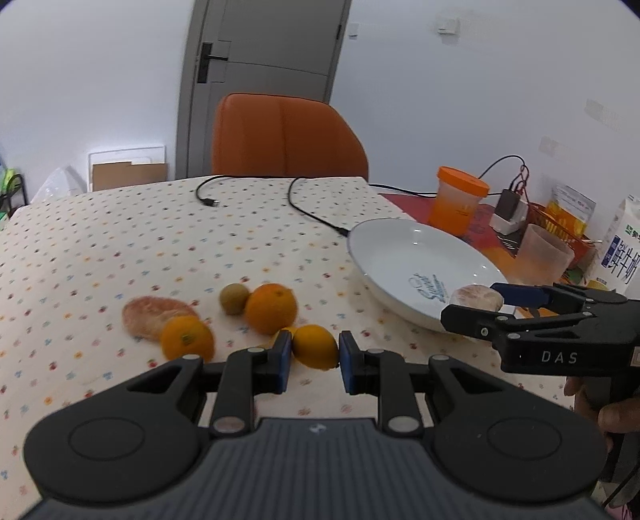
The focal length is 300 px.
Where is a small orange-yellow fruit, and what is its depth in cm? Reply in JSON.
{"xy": [315, 346], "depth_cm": 14.3}
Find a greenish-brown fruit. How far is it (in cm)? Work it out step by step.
Position in the image: (234, 298)
Edges: (226, 314), (239, 283)
Size in the image = sqrt((239 - 226)^2 + (314 - 283)^2) = 34 px
Actual size ≈ 2.9 cm
Distance from the camera = focal length * actual size / size in the image = 300 * 2.9 / 34 = 25.6 cm
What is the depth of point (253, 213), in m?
0.413
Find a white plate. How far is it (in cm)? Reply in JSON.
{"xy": [383, 244], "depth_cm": 36.8}
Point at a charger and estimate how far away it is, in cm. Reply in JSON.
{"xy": [508, 210], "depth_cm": 58.0}
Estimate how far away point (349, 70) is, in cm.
142.7
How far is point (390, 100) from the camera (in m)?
1.205
